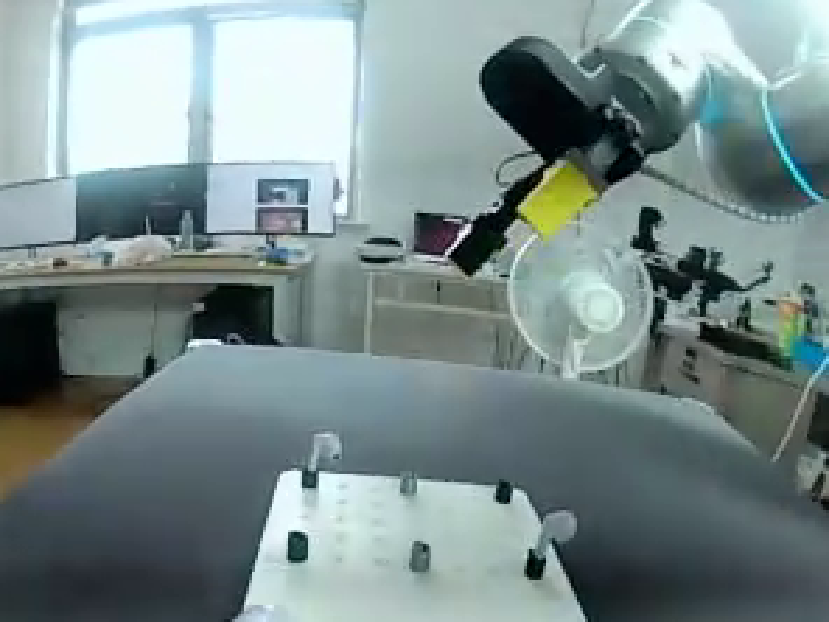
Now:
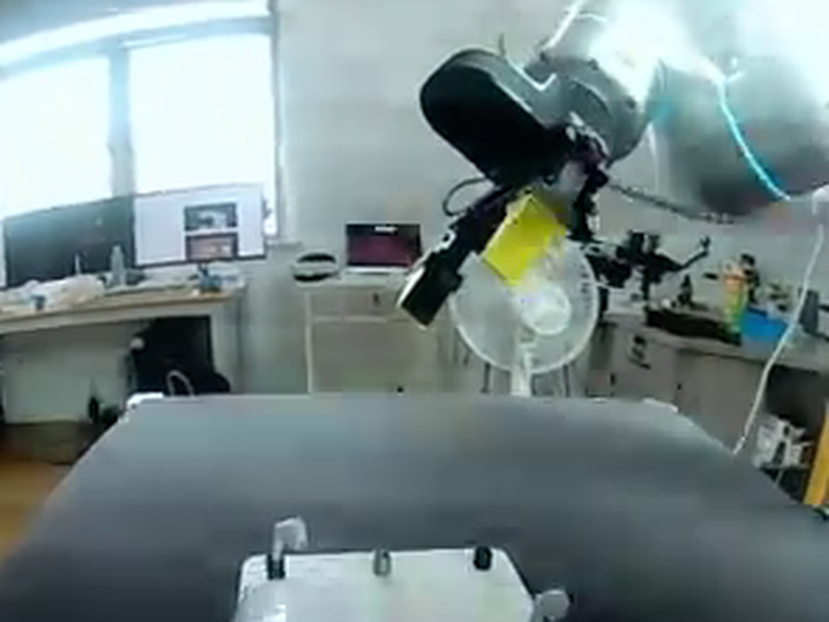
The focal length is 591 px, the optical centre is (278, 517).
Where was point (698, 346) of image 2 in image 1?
[748, 365]
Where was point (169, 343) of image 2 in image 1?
[231, 312]
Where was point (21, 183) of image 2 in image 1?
[96, 141]
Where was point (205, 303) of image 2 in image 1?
[270, 274]
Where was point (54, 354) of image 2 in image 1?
[116, 311]
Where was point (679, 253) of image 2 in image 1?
[740, 274]
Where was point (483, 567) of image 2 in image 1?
[503, 501]
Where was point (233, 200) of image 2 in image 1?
[306, 177]
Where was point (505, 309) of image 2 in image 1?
[562, 306]
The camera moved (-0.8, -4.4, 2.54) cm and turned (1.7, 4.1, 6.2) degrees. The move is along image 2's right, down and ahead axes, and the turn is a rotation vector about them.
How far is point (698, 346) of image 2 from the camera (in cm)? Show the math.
Same point in image 1: (748, 365)
Lens distortion: too large to triangulate
Depth by eye: about 117.7 cm
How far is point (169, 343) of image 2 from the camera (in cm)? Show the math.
Same point in image 1: (231, 312)
Lens distortion: too large to triangulate
Depth by eye: about 219.0 cm
